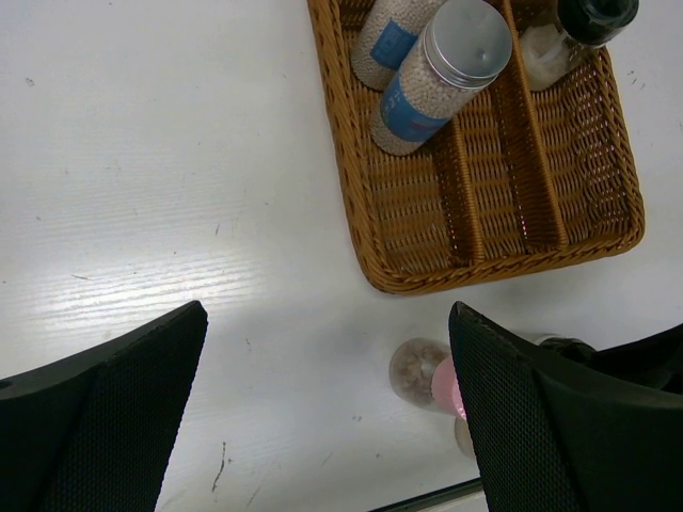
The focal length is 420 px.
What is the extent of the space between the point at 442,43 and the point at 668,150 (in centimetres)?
41.9

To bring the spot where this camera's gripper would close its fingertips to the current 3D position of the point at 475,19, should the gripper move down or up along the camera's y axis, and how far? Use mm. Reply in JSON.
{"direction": "up", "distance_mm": 173}

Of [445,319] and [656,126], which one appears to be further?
[656,126]

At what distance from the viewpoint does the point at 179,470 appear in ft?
1.123

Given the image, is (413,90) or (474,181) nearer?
(413,90)

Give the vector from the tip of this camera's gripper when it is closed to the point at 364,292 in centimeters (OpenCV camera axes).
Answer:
(2.8, 1.4, 24.7)

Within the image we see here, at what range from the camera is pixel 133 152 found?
35.9cm

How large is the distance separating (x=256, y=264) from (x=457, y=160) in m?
0.202

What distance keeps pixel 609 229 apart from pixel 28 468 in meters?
0.496

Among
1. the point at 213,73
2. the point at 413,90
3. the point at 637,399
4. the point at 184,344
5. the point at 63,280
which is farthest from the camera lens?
the point at 213,73

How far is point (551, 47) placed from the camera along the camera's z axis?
394 mm

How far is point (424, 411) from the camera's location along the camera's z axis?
0.400 meters

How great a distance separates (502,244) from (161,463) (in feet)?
1.276

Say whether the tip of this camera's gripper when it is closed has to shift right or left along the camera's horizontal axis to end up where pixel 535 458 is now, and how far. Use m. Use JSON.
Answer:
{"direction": "right", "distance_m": 0.043}

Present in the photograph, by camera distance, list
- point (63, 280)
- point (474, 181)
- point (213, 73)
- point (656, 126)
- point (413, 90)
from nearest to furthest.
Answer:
point (413, 90)
point (63, 280)
point (213, 73)
point (474, 181)
point (656, 126)

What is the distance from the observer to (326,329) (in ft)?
1.260

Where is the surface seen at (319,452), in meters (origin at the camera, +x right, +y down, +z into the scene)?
(-0.019, 0.172, 0.372)

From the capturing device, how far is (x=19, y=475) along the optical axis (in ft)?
0.216

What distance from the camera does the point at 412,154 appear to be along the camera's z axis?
416mm

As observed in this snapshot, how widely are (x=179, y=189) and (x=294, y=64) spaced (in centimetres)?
16.3

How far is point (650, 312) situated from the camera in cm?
47.8

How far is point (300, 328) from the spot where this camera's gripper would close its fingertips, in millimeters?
235

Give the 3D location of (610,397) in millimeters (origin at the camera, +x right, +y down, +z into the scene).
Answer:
(43, 22, 66)

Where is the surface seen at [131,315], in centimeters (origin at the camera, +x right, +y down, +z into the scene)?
(-17.4, 4.6, 34.5)

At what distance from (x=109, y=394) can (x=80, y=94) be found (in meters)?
0.358

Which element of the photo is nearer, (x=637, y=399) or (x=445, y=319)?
(x=637, y=399)

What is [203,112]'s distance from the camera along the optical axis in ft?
1.236
